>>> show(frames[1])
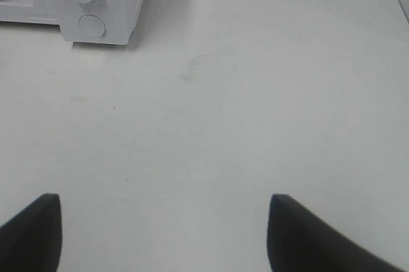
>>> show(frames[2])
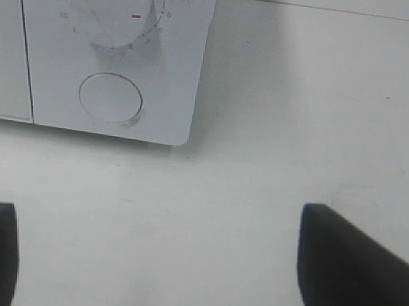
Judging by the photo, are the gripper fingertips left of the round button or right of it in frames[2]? right
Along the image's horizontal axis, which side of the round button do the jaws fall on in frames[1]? right
